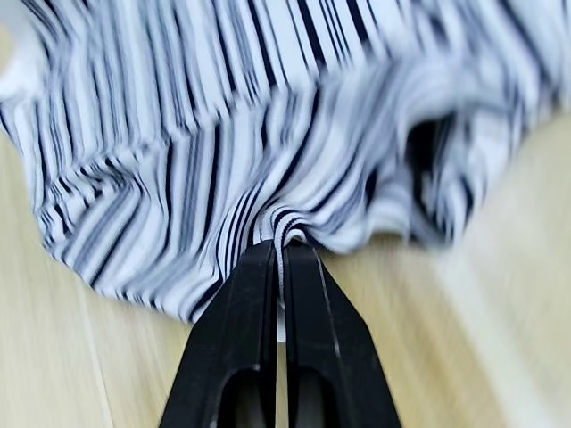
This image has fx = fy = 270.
**how far apart the surface at x=68, y=262 and the surface at x=232, y=239
A rough figure will do. Use a full sentence.**
The actual distance between the surface at x=68, y=262 and the surface at x=232, y=239 is close to 10cm.

**Guess how far the surface at x=68, y=262 is from the lens. A rough figure will do. Use a full sentence.**
The distance from the camera to the surface at x=68, y=262 is 14cm.

**So which is further, the surface at x=219, y=309 or the surface at x=378, y=154? Use a full sentence.**
Comparing how far the surface at x=219, y=309 and the surface at x=378, y=154 are from the camera, the farther is the surface at x=378, y=154.

**Let me know the depth of the surface at x=232, y=239. A rough figure will do. Tell me briefly.**
From the lens, the surface at x=232, y=239 is about 11cm away.

**Checking: how far is the surface at x=507, y=75 from my camera right now? A rough figure will do. Use a full sentence.**
From where the picture was taken, the surface at x=507, y=75 is about 8cm away.

**Give the depth of the surface at x=272, y=251 relative to the camera. A rough figure will do. Tell me briefly.**
The surface at x=272, y=251 is at a depth of 9cm.

**Along the viewing direction, how far away is the surface at x=227, y=252? A rough figure will do. Tell me briefly.**
The depth of the surface at x=227, y=252 is 11cm.

